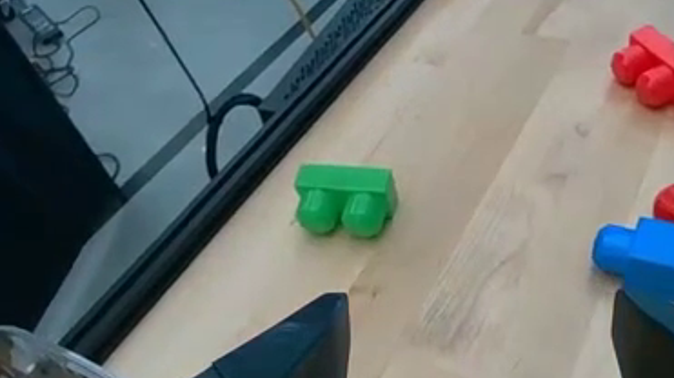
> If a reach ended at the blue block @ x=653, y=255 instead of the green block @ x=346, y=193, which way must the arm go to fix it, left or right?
left
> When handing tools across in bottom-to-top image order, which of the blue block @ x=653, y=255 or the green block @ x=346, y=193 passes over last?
the green block
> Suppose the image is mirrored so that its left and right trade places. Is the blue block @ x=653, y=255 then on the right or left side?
left
